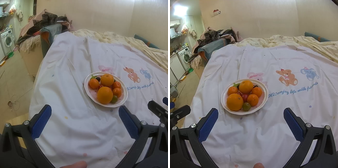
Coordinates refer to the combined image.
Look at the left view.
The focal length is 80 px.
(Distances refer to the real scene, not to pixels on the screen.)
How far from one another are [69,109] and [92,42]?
0.60 m

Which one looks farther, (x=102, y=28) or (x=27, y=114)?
(x=102, y=28)

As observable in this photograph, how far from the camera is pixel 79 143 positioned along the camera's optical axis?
0.555 ft

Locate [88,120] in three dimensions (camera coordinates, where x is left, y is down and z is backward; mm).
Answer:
(-14, 116, -232)

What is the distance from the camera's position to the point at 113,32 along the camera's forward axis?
4.686ft

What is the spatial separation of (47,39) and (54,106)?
1.314ft

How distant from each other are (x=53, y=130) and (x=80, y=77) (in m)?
0.25

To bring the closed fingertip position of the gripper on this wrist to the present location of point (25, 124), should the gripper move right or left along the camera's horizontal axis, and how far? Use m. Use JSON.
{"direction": "left", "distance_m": 0.063}

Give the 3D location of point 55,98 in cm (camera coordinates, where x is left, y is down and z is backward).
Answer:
(9.8, 4.8, -25.6)

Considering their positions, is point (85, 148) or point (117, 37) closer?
point (85, 148)

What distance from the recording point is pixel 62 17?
92.7 centimetres

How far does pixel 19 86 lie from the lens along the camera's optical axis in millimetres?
861

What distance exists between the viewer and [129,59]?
567 mm

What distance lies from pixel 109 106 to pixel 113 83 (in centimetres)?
11.2

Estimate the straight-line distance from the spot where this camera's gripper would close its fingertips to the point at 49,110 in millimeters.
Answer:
58

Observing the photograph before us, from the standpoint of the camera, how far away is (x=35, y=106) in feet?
0.79

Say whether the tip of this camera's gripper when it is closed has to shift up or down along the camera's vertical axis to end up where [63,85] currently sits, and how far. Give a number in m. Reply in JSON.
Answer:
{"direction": "up", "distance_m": 0.028}

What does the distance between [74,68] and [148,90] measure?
43.9 centimetres

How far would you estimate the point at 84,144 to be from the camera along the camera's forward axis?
171 millimetres

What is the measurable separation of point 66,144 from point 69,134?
0.103 ft

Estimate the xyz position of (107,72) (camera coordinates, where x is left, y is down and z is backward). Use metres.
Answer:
(-0.132, -0.063, -0.421)

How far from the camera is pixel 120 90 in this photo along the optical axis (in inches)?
12.05

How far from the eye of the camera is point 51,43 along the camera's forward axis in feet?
1.42

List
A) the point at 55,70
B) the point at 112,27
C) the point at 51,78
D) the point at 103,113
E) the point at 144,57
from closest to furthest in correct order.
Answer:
the point at 103,113
the point at 51,78
the point at 55,70
the point at 144,57
the point at 112,27

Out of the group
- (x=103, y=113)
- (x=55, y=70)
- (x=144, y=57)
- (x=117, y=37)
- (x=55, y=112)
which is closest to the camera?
(x=55, y=112)

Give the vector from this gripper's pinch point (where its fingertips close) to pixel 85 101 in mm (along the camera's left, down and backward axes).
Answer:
(-3, 31, -149)

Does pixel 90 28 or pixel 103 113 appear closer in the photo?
pixel 103 113
